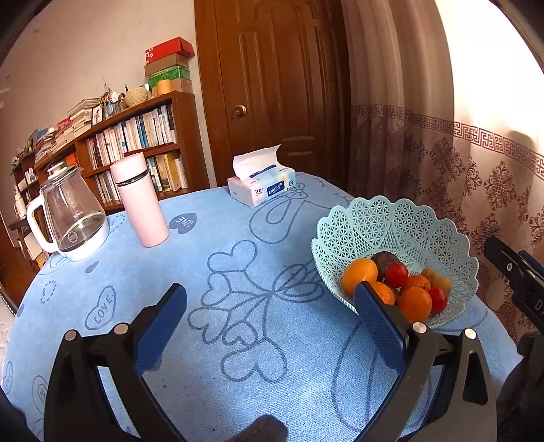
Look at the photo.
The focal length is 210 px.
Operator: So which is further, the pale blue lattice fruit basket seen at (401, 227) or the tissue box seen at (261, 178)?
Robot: The tissue box.
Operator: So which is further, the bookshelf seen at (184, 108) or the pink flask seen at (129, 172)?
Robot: The bookshelf.
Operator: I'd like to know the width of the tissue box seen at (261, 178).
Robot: About 5.7 inches.
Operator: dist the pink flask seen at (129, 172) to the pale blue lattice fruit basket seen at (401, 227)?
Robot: About 16.7 inches.
